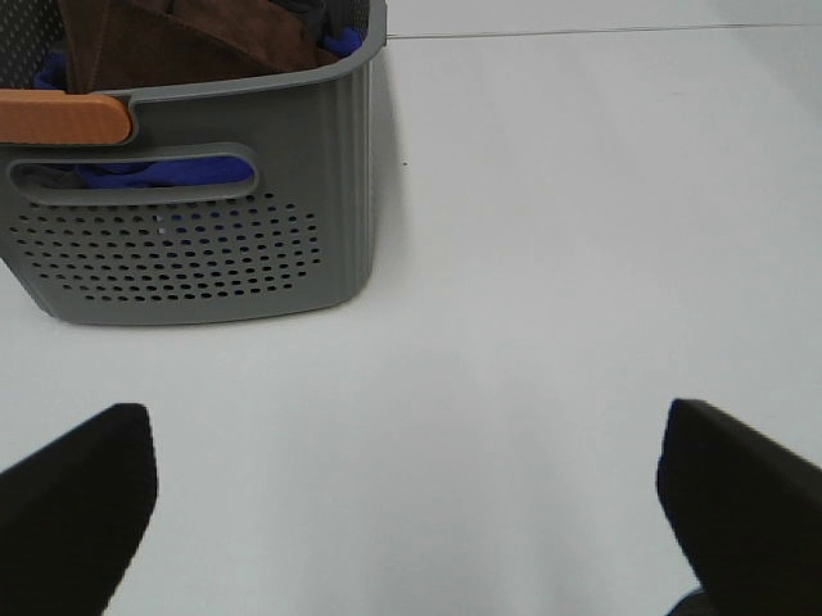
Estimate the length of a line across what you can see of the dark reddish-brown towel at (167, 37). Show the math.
Physical span ≈ 18.0 cm
Endpoints: (67, 47), (306, 25)
Span in pixels = √((306 − 67)² + (47 − 25)²) = 240 px
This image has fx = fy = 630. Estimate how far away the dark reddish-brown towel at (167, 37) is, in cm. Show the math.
Depth = focal length × physical span / span in pixels = 630 × 18.0 / 240 = 47.2 cm
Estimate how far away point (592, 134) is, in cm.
58.3
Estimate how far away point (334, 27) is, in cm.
59.3
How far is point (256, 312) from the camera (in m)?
0.431
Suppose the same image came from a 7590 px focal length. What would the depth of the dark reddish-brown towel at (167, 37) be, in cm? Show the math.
Depth = focal length × physical span / span in pixels = 7590 × 18.0 / 240 = 569.2 cm
